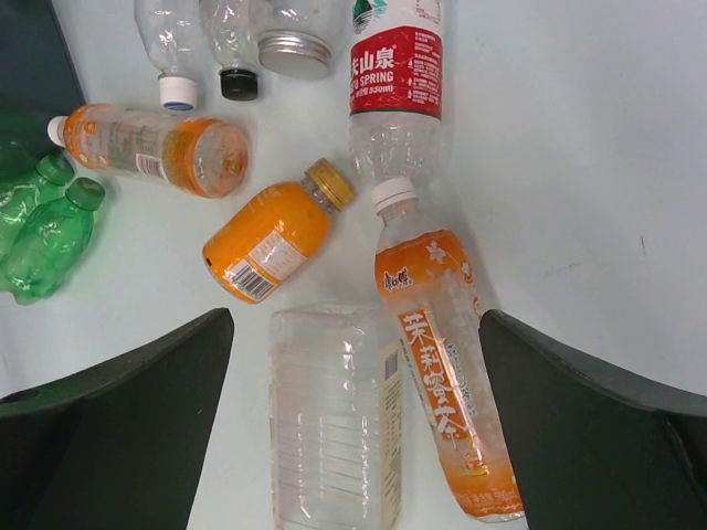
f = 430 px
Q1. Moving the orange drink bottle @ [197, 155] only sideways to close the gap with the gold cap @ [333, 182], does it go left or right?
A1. right

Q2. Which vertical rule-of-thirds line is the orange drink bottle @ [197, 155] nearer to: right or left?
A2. left

